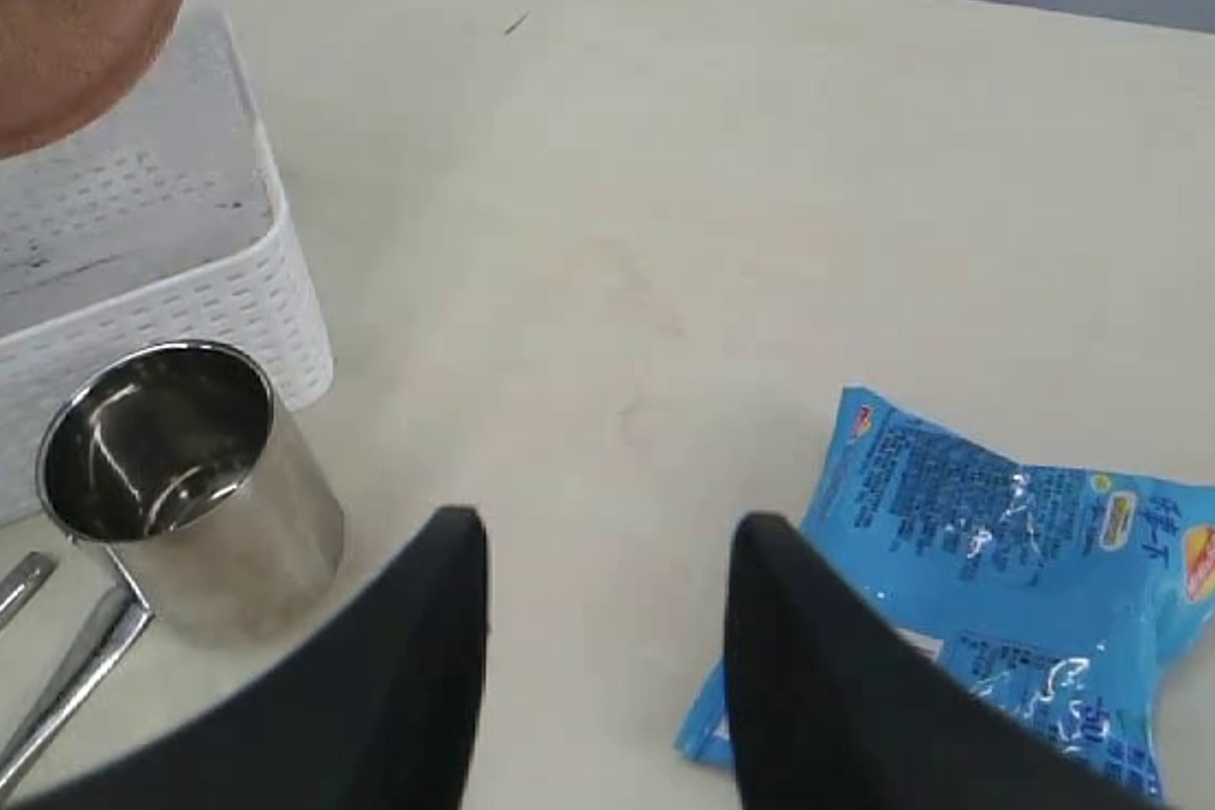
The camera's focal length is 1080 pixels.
Q: To slide the cup to the nearest side edge of the photo, which way should it move, left or right?
A: Left
Q: If you faced the camera, which of your ears, left or right, would be nearer to the cup?
A: Right
